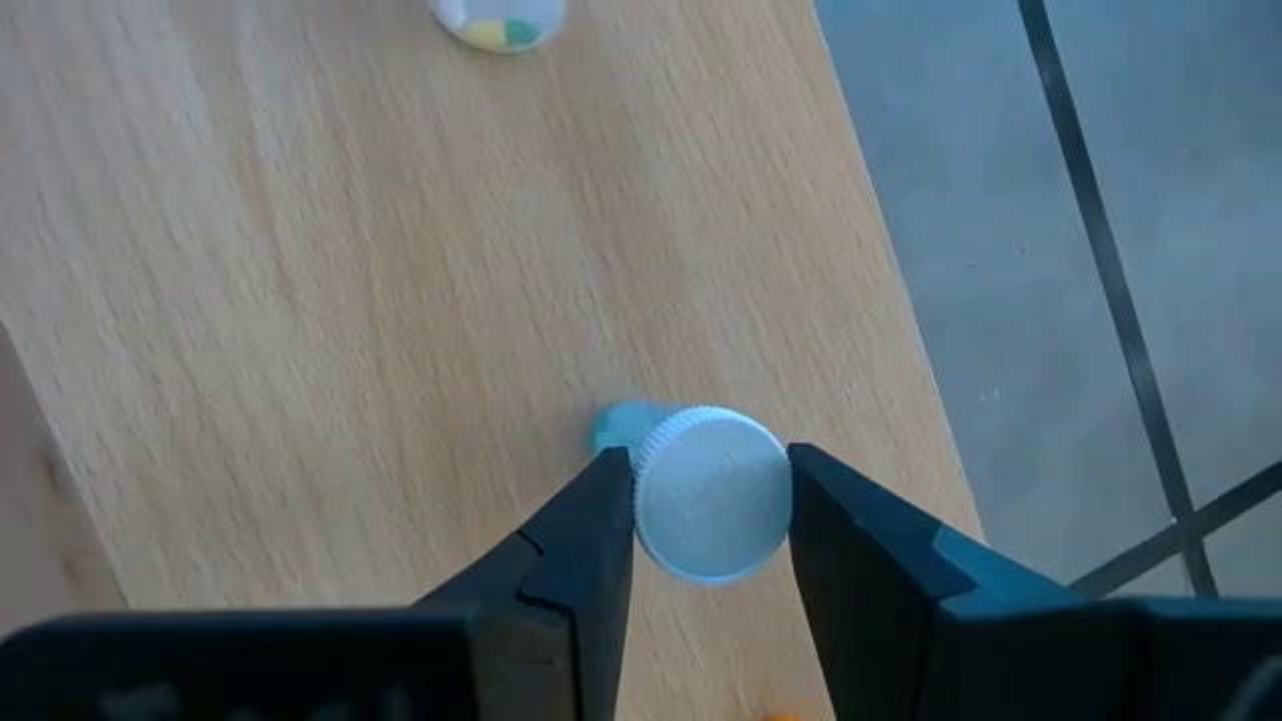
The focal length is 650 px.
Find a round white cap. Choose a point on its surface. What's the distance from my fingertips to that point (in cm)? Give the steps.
Where the fingertips would meet: pixel (718, 472), depth ≈ 10.9 cm
Round white cap: pixel (710, 463), depth ≈ 9.5 cm
Ahead = object depth − fingertip depth = 9.5 − 10.9 = -1.4 cm
Right of the fingertips ≈ -0.2 cm
Down from the fingertips ≈ -0.4 cm
Straight-line distance = √(ahead² + right² + down²) = √((-1.4)² + (-0.2)² + (-0.4)²) = 1.5 cm
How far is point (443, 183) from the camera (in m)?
0.14
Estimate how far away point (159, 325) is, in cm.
12.7
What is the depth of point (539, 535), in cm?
7.3
